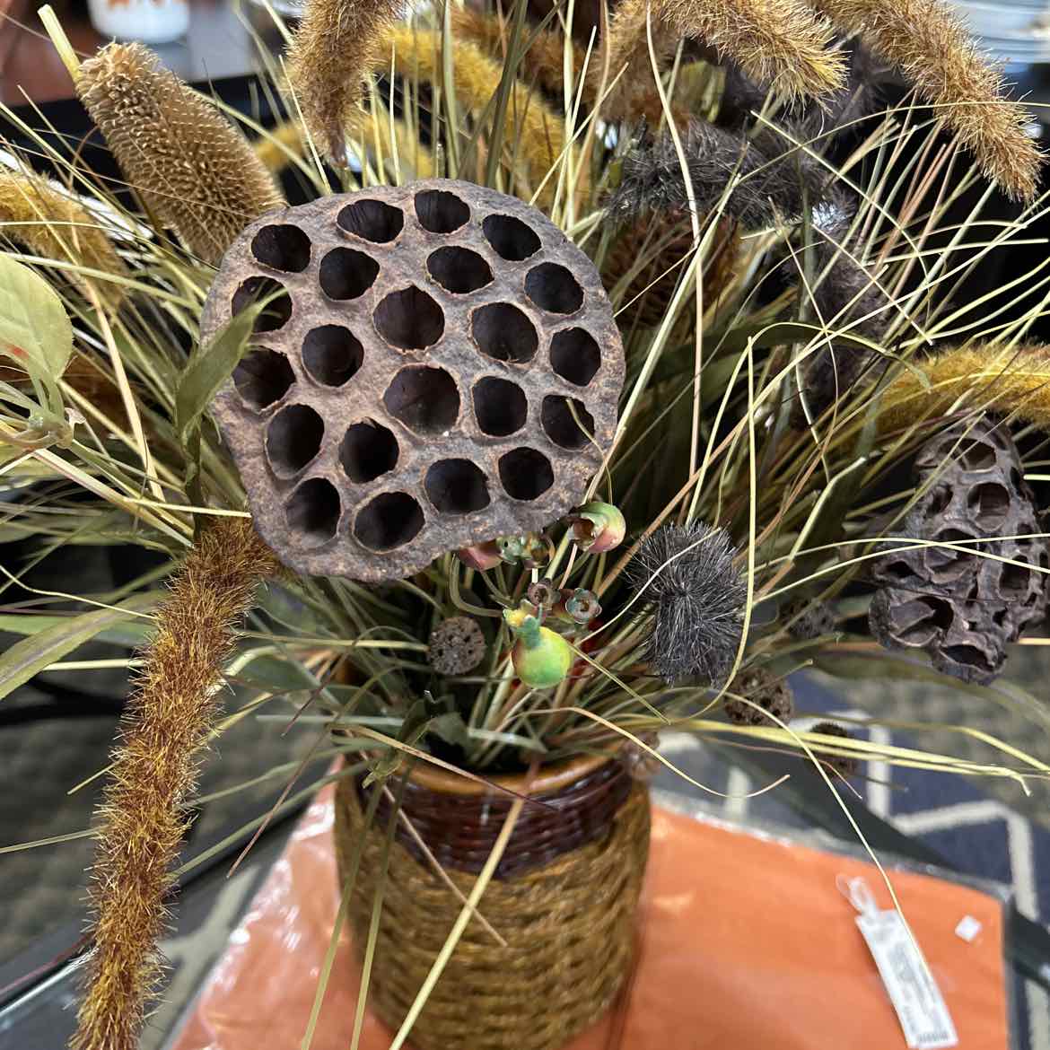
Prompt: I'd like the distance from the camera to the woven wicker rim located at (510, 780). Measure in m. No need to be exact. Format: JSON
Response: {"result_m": 0.59}

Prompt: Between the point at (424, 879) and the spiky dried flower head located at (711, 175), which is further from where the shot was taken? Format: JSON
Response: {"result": "point at (424, 879)"}

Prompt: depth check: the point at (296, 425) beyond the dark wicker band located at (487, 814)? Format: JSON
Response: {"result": false}

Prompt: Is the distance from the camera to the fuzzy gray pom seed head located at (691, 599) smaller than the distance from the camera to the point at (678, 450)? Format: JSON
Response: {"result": true}

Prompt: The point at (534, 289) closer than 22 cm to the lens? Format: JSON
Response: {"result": false}

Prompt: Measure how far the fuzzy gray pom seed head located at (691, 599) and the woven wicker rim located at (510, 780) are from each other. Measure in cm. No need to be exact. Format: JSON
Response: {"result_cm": 14}

